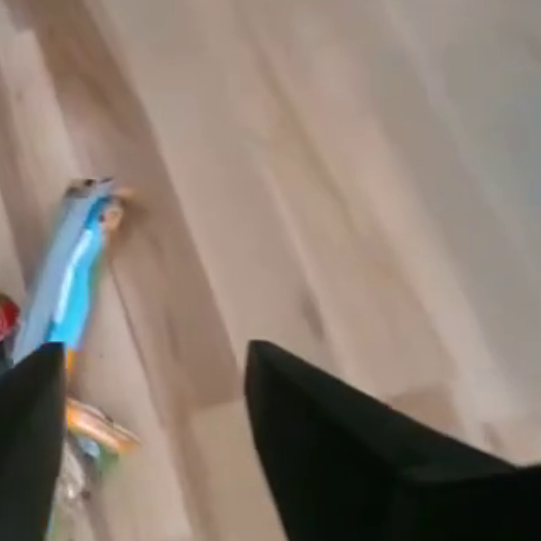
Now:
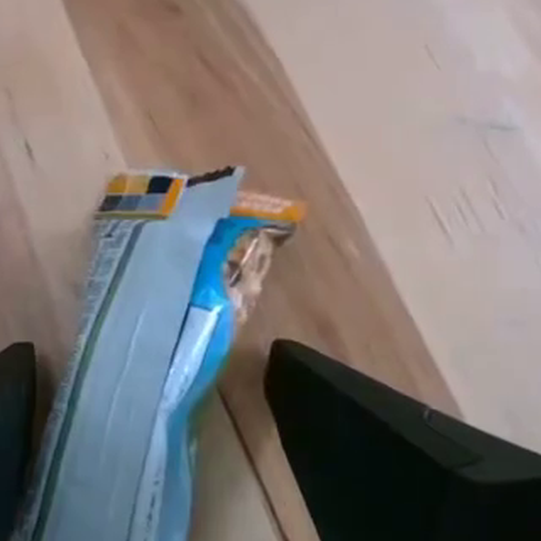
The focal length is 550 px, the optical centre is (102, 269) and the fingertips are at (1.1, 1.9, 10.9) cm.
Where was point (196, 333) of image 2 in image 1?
[85, 239]
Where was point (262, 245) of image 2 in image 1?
[115, 208]
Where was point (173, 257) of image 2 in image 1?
[81, 211]
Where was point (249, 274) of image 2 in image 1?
[108, 219]
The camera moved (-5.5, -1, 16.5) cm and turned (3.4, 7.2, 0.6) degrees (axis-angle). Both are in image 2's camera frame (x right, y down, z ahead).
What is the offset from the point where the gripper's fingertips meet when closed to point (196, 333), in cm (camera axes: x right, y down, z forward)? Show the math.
In image 1: (85, 239)
Lens distortion: small
With the camera's turn undone = (85, 239) rotated by (-3.4, -7.2, -0.6) degrees = (15, 272)
Parallax in x = 15 - 196 = -181 px
Pixels from centre = 15 - 102 = -87 px
Depth = (focal length * move right - pixels from centre * move ahead) / parallax = (550 * (-5.5) - (-87) * 16.5) / (-181) = (-3025 - (-1435.5)) / (-181) = -1589.5 / (-181) = 8.8 cm
Right of the camera = (x - centre x) * depth / focal length = (196 - 102) * 8.8 / 550 = 1.5 cm
Down from the camera = (y - centre y) * depth / focal length = (333 - 269) * 8.8 / 550 = 1.0 cm
Offset = (right, down, depth) - fingertips = (1.5, 1.0, 8.8) - (1.1, 1.9, 10.9) = (0.4, -0.9, -2.1) cm
Between the fingers? maybe
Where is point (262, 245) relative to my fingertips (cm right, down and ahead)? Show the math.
In image 1: (115, 208)
Lens distortion: small
With the camera's turn undone = (115, 208) rotated by (-3.4, -7.2, -0.6) degrees = (45, 241)
Parallax in x = 45 - 262 = -217 px
Pixels from centre = 45 - 102 = -57 px
Depth = (focal length * move right - pixels from centre * move ahead) / parallax = (550 * (-5.5) - (-57) * 16.5) / (-217) = (-3025 - (-940.5)) / (-217) = -2084.5 / (-217) = 9.6 cm
Right of the camera = (x - centre x) * depth / focal length = (262 - 102) * 9.6 / 550 = 2.8 cm
Down from the camera = (y - centre y) * depth / focal length = (245 - 269) * 9.6 / 550 = -0.4 cm
Offset = (right, down, depth) - fingertips = (2.8, -0.4, 9.6) - (1.1, 1.9, 10.9) = (1.7, -2.3, -1.3) cm
Between the fingers? no
